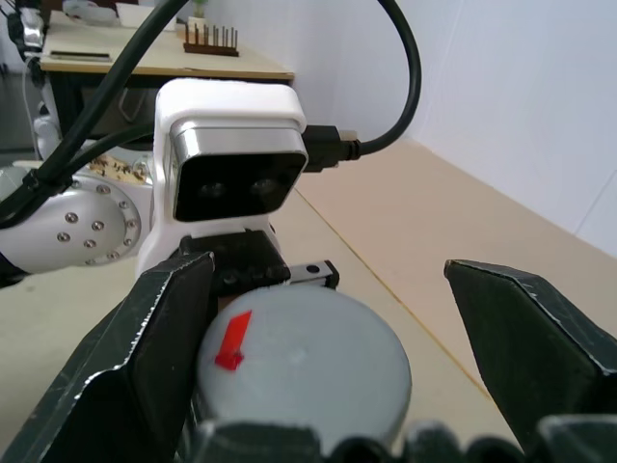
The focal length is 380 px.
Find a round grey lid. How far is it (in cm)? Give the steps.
Position in the image: (324, 367)
Endpoints: (207, 332), (409, 398)
Size in pixels = √((409 - 207)² + (398 - 332)²) = 213 px
Real size ≈ 4.9 cm
Distance = focal length × real size / size in pixels = 380 × 4.9 / 213 = 8.7 cm
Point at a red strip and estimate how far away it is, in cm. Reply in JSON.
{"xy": [229, 357], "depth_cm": 8.5}
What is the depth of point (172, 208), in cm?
13.1
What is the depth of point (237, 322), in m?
0.093
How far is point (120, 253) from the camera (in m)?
0.209
